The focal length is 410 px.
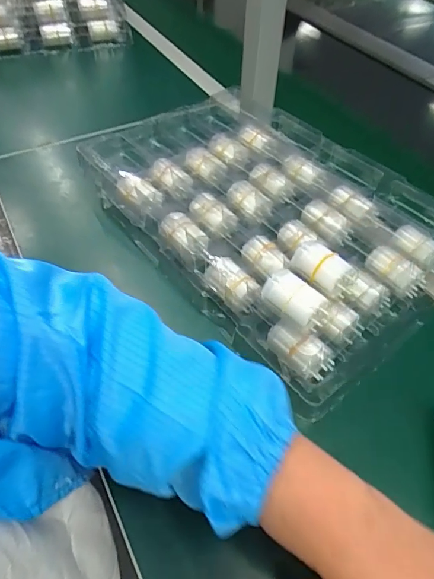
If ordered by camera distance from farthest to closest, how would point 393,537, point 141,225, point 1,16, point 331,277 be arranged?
point 1,16 → point 141,225 → point 331,277 → point 393,537

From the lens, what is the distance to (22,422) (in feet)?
0.862

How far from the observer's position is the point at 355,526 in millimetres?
232

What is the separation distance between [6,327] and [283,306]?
0.752ft

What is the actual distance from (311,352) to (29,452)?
0.242 meters

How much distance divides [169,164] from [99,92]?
520 mm

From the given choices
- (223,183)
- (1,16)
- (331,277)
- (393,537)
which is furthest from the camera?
(1,16)

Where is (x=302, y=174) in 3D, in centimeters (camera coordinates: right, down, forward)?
(11.9, -16.1, 57.1)

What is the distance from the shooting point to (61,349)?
260mm

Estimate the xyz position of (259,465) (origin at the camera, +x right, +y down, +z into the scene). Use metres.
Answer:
(0.026, 0.107, 0.251)

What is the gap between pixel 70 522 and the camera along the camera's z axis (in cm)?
34.1

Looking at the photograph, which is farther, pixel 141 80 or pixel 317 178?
pixel 141 80

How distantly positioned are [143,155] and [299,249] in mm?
276

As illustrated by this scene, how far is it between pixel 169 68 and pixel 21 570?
0.906m

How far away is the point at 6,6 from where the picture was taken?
871 millimetres

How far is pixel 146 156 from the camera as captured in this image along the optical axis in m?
0.567

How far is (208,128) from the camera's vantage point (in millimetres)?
622

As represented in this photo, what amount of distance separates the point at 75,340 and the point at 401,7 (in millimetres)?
2147

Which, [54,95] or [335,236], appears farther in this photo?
[54,95]

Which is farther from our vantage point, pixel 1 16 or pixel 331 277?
pixel 1 16

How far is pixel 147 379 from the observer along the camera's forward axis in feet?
0.884

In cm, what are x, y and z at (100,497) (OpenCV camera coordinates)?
(-10.5, 18.7, 37.9)

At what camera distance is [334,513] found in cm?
23.6
